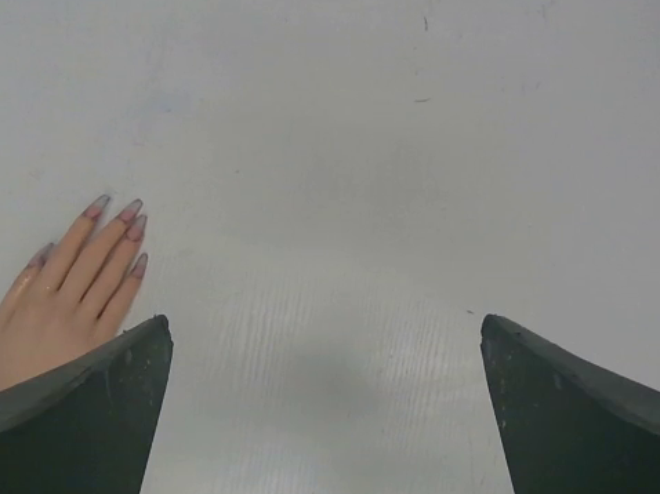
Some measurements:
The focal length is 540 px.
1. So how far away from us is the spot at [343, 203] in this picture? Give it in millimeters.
around 425 millimeters
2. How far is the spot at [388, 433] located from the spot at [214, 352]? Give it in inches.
around 5.7 inches
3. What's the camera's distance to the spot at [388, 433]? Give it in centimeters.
around 39.6 centimeters
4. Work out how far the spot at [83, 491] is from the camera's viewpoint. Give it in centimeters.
around 9.5 centimeters
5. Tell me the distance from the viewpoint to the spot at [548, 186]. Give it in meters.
around 0.426 meters
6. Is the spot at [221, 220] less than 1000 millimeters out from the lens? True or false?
true
